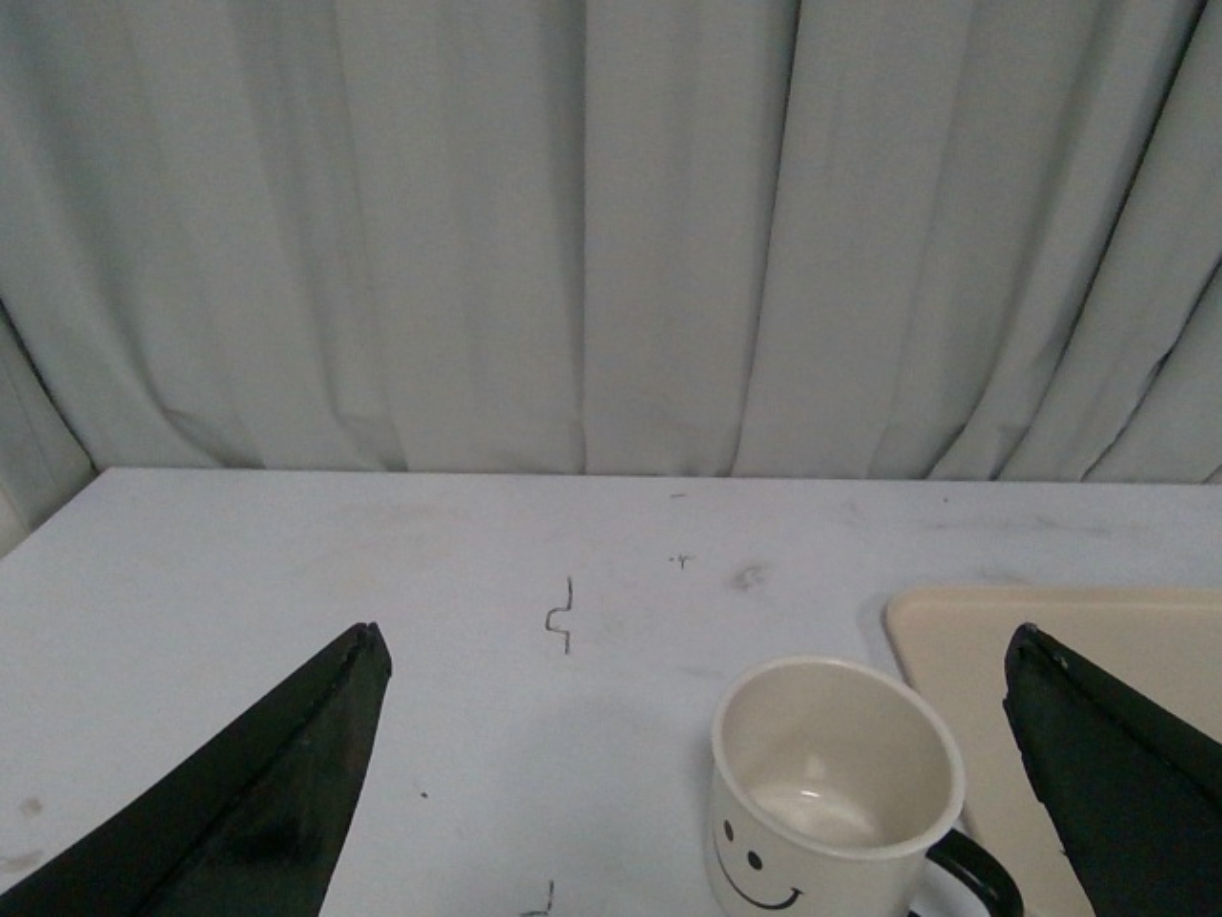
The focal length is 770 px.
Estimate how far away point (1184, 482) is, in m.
0.616
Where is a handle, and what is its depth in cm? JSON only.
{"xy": [974, 875], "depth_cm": 27.0}
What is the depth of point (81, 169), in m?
0.471
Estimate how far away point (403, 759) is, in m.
0.385
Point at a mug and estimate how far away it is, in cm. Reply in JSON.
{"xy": [829, 782], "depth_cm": 37.0}
